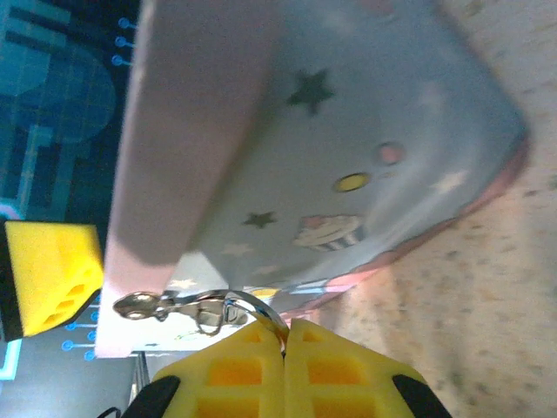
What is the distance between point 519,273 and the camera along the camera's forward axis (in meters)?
0.067

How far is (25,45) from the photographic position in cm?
59.0

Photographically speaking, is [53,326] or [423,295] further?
[53,326]

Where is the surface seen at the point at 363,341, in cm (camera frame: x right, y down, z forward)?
(2.6, 4.0, 10.4)

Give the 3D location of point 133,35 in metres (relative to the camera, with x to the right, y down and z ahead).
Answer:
(-0.287, -0.348, 0.662)

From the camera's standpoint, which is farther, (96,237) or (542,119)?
(96,237)

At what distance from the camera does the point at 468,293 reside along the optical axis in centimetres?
7.6

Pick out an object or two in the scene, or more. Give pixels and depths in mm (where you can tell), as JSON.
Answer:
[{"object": "thin curved wire ring", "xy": [257, 308]}, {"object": "small silvery key", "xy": [160, 306], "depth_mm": 111}]

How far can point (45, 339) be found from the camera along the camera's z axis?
1.973 feet

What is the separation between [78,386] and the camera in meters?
0.624

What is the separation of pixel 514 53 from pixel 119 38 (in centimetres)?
74.4

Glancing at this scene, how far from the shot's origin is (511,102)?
0.241 ft

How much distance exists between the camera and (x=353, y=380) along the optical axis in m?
0.070

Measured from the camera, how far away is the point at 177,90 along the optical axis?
5.1cm

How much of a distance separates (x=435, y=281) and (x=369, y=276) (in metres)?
0.024

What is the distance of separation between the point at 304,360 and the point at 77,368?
0.718m

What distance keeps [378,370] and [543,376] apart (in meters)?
0.029

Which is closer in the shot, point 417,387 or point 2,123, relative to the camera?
point 417,387
